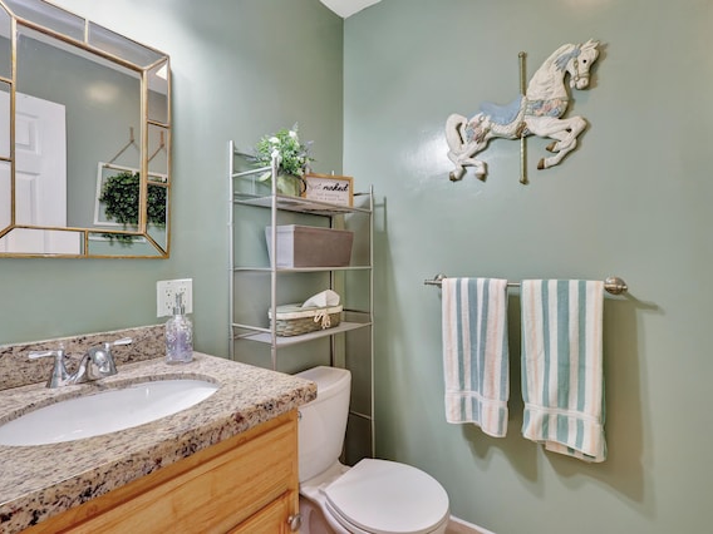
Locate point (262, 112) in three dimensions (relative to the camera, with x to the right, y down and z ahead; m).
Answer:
(-0.39, -0.64, 1.50)

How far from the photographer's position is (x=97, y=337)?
1.00 m

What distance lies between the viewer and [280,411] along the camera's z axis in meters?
0.79

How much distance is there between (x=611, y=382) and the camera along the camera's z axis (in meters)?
1.23

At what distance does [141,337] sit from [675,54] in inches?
72.8

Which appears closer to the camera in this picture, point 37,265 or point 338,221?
point 37,265

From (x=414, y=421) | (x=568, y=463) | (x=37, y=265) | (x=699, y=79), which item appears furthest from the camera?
(x=414, y=421)

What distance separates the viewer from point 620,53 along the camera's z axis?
120cm

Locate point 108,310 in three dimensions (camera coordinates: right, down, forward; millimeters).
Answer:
(-720, 126, 1053)

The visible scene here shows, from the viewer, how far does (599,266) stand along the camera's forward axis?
1248mm

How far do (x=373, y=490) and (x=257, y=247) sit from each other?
100 centimetres

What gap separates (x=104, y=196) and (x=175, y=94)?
42cm

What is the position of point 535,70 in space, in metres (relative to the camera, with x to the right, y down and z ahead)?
(0.67, -0.73, 1.35)

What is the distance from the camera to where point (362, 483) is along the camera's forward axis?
1.30 metres

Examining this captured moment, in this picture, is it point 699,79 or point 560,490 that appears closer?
point 699,79

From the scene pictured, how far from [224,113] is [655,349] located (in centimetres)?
169

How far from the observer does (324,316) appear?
1475mm

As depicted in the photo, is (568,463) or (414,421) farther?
(414,421)

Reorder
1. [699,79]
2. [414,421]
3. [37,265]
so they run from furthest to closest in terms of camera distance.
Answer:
[414,421], [699,79], [37,265]

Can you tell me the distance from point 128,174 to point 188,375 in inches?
24.6

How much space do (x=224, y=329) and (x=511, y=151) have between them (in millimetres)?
1292

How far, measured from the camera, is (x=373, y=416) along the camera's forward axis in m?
1.74

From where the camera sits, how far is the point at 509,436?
1422 mm
